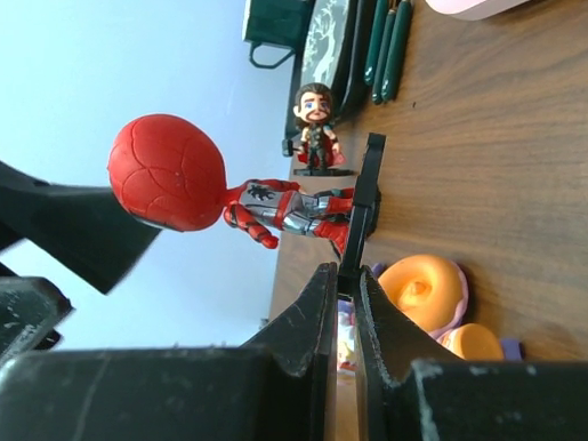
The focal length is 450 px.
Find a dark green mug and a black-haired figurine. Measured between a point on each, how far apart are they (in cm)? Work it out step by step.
Dark green mug: at (276, 17), depth: about 66.5 cm
Black-haired figurine: at (320, 150), depth: about 46.6 cm
Gap across the image: about 24.2 cm
Depth gap = 66.5 - 46.6 = 19.9 cm
Distance = sqrt(gap across the image^2 + depth gap^2) = sqrt(24.2^2 + 19.9^2) = 31.3 cm
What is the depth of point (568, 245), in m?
0.19
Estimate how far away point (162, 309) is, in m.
0.80
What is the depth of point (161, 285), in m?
0.80
